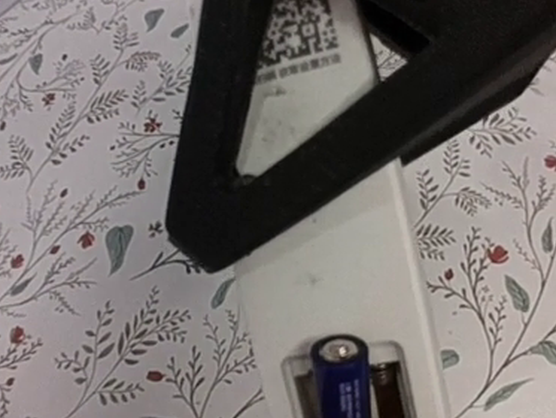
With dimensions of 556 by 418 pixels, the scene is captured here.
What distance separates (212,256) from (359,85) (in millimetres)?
42

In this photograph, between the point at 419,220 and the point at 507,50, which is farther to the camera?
the point at 419,220

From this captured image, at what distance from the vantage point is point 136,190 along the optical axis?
1.094 feet

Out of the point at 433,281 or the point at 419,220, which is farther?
the point at 419,220

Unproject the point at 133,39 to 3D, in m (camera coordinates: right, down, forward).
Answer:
(-0.129, -0.146, 0.418)

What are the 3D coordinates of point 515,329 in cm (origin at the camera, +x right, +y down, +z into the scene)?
(12.7, 6.6, 25.0)

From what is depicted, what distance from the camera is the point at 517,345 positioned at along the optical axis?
245mm

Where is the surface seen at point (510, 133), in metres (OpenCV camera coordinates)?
(0.155, -0.051, 0.314)

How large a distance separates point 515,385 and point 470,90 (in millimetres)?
219

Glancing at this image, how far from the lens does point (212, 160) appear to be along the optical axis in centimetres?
9.3

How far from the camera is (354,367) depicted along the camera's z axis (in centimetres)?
8.8

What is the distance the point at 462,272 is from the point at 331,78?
0.694 ft

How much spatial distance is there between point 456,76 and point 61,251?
11.96 inches

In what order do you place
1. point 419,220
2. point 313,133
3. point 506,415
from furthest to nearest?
point 419,220 → point 506,415 → point 313,133

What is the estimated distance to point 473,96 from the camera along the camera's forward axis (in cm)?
7.2

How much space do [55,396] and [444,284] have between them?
0.23 meters

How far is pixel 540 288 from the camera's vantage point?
258 millimetres

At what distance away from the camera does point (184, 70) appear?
1.268 feet

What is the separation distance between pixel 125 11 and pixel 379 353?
1.455 feet

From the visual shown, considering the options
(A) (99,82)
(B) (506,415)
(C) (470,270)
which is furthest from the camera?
(A) (99,82)

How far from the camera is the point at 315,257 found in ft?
0.30

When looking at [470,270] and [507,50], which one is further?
[470,270]

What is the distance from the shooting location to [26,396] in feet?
0.89
